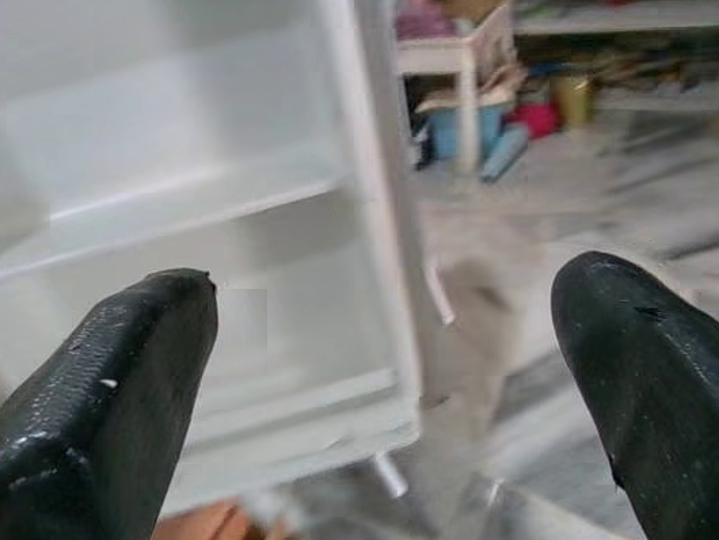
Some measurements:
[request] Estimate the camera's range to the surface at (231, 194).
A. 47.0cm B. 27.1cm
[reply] A
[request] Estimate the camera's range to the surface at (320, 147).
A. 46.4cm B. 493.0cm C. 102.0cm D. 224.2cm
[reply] A
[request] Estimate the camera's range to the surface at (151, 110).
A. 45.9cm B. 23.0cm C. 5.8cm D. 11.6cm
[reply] A
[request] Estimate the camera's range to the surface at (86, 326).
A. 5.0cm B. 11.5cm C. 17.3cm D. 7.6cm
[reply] D
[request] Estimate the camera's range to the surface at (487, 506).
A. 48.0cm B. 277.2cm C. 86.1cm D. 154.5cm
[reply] C
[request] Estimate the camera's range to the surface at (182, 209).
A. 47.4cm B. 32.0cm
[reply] A
